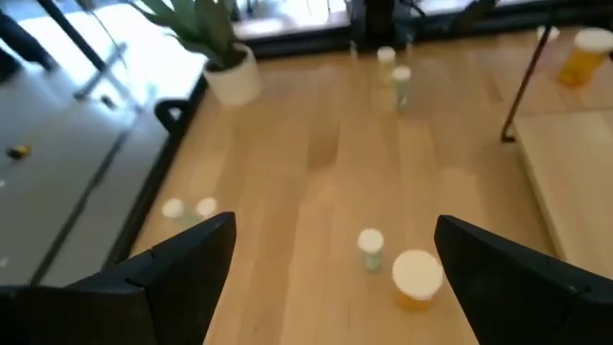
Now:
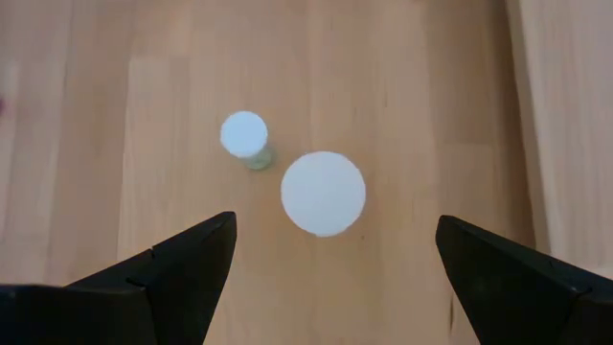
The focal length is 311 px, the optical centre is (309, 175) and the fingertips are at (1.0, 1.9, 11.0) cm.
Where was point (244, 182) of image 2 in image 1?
[363, 278]
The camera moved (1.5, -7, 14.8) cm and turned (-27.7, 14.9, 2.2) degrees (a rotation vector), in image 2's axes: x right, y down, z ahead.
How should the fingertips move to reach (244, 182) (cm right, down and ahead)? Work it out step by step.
In image 1: (363, 278)
Lens distortion: small
Corrected for the turn = (363, 278) rotated by (27.7, -14.9, -2.2) degrees = (280, 122)
Shift in y = 122 - 182 = -60 px
Pixels from centre = 122 - 175 = -53 px
Depth = (focal length * move down - pixels from centre * move ahead) / shift = (311 * (-7) - (-53) * 14.8) / (-60) = (-2177 - (-784.4)) / (-60) = -1392.6 / (-60) = 23.2 cm
Right of the camera = (x - centre x) * depth / focal length = (244 - 309) * 23.2 / 311 = -4.8 cm
Down from the camera = (y - centre y) * depth / focal length = (182 - 175) * 23.2 / 311 = 0.5 cm
From the fingertips = (right, down, depth) - fingertips = (-4.8, 0.5, 23.2) - (1.0, 1.9, 11.0) = (-5.8, -1.4, 12.2) cm
Between the fingers? no
